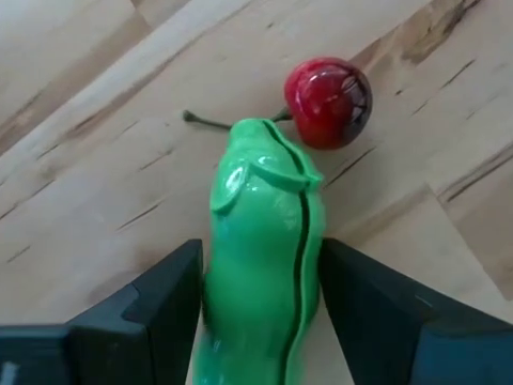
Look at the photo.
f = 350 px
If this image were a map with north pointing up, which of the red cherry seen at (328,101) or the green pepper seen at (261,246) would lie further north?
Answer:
the red cherry
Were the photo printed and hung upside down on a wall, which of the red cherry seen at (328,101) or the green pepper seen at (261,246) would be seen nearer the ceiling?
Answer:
the green pepper
